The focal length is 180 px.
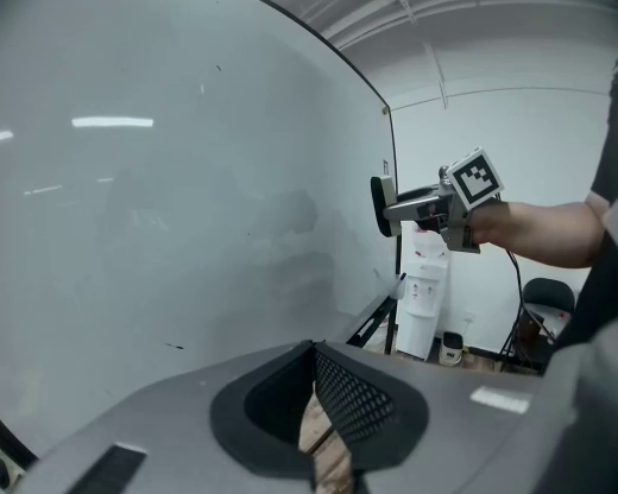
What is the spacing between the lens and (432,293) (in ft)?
3.83

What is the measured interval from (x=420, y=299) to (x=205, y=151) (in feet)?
5.03

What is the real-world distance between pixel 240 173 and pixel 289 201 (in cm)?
9.9

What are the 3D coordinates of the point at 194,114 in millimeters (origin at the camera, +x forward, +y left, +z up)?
(177, 145, 172)

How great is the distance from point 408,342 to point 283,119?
1726 mm

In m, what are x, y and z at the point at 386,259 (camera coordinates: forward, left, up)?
(0.720, -0.327, -0.051)

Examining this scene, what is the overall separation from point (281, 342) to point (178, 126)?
1.245 ft

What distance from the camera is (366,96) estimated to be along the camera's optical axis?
0.53m

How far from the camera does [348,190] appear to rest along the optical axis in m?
0.46

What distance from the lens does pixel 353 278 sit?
1.658 ft

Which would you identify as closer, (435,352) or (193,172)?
(193,172)

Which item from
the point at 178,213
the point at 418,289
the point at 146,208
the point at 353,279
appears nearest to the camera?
the point at 146,208

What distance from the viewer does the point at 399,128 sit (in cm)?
135.9

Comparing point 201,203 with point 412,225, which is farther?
point 412,225

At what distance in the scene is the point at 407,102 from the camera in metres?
1.26

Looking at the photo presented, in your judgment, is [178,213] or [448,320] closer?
[178,213]

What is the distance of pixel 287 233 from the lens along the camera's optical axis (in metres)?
0.31

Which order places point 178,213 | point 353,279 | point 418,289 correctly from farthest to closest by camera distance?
1. point 418,289
2. point 353,279
3. point 178,213

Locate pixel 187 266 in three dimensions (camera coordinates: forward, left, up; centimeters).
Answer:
(19.5, 15.0, -2.3)

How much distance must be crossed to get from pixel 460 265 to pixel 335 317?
1.39m

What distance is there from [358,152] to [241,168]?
1.269 feet

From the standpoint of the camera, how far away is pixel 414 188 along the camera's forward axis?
1384 millimetres

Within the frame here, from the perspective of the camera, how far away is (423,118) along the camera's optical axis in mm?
1195
